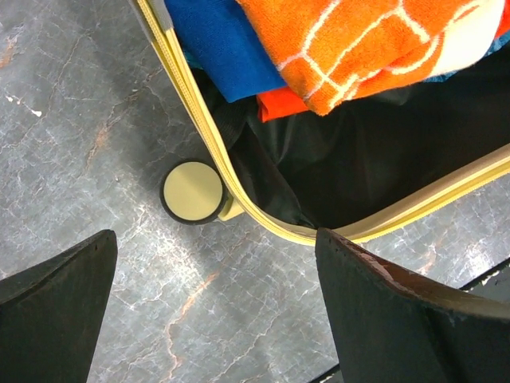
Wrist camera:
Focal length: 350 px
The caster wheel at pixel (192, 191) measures 4.8 cm across.
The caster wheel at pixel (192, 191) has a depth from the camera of 27.2 cm.
